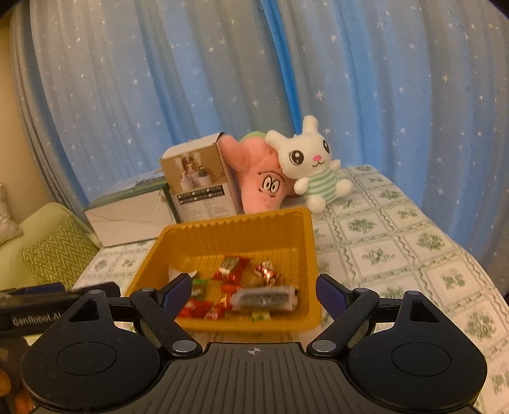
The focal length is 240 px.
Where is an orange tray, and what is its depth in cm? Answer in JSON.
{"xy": [280, 236], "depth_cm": 40.2}
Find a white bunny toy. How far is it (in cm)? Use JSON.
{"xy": [304, 155], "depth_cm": 44.6}
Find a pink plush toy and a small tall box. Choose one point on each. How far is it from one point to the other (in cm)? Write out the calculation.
Pink plush toy: at (264, 184), depth ≈ 50.3 cm
Small tall box: at (204, 191), depth ≈ 51.7 cm
Difference in the image plane ≈ 13.2 cm
Depth difference = 51.7 - 50.3 = 1.4 cm
Total distance = √(difference in the image plane² + depth difference²) = √(13.2² + 1.4²) = 13.3 cm
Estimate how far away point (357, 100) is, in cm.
55.2
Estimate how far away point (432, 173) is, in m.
0.62
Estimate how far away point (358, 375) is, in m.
0.04
